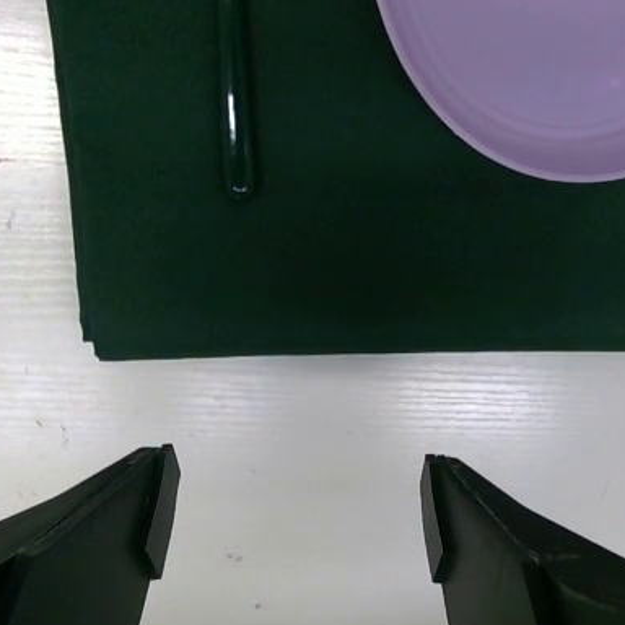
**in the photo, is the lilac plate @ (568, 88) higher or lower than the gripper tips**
Higher

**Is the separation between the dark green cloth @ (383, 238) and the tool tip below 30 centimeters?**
Yes

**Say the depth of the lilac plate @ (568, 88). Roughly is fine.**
28 centimeters

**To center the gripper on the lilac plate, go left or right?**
Right

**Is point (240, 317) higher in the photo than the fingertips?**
Yes

